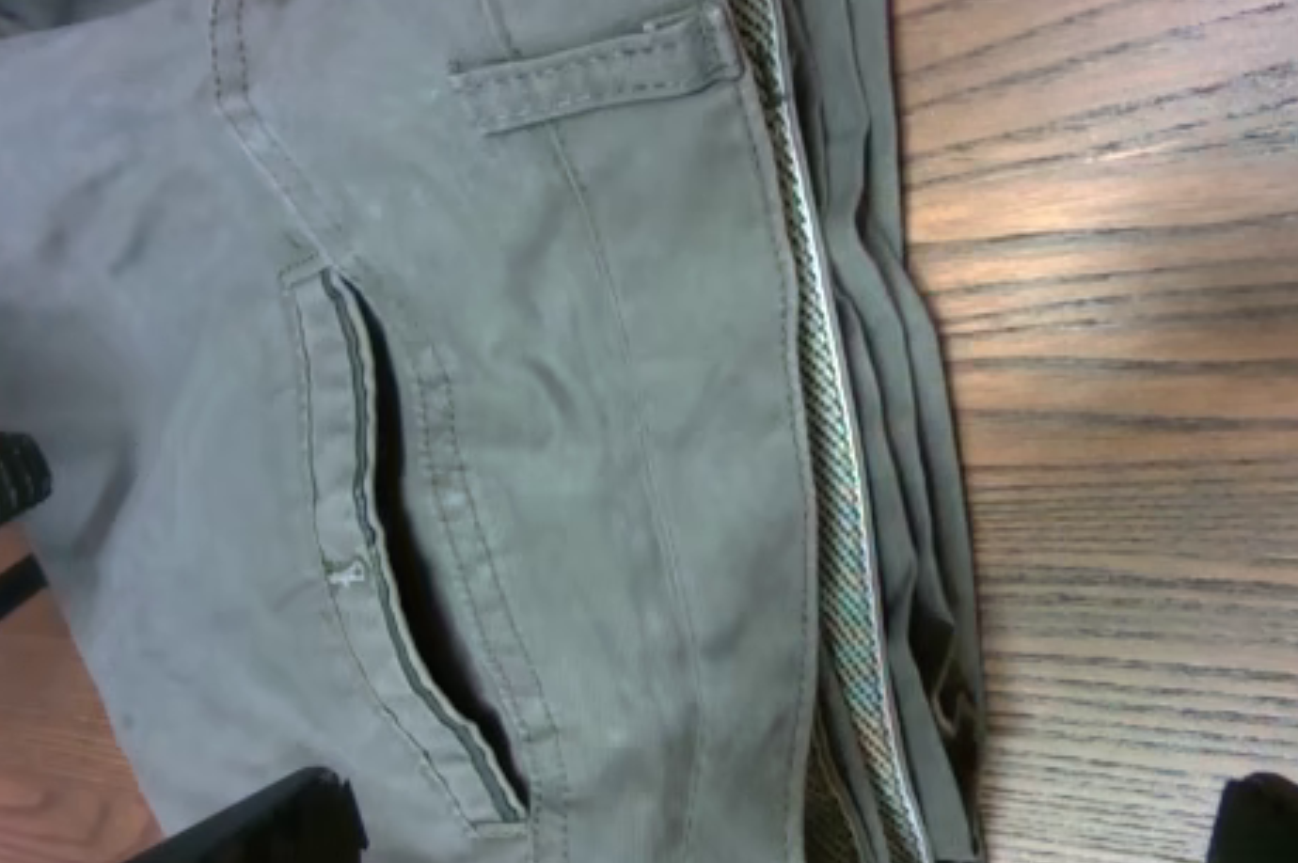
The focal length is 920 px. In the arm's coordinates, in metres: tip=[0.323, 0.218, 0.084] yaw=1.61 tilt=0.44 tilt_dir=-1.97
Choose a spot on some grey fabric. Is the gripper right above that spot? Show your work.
Grey fabric: pixel (427, 300)
Going straight down, the gripper lands at: (969, 562)
Error right in the image ≈ -0.108 m
Error up in the image ≈ 0.047 m
Image right, in the arm's axes = (cos(yaw), sin(yaw)) = (cos(1.61), sin(1.61)) = (-0.039, 0.999)
Image up, in the arm's axes = (-sin(yaw), cos(yaw)) = (-0.999, -0.039)
Move = error right × image right + error up × image up = -0.108 × (-0.039, 0.999) + 0.047 × (-0.999, -0.039) = (-0.043, -0.110) m
Goal = tip + move = (0.323, 0.218) + (-0.043, -0.110) = (0.280, 0.108) m
Distance to move = √((-0.043)² + (-0.110)²) = 0.118 m
Lined up (within 0.02 m)? 0.118 ≥ 0.02, so no
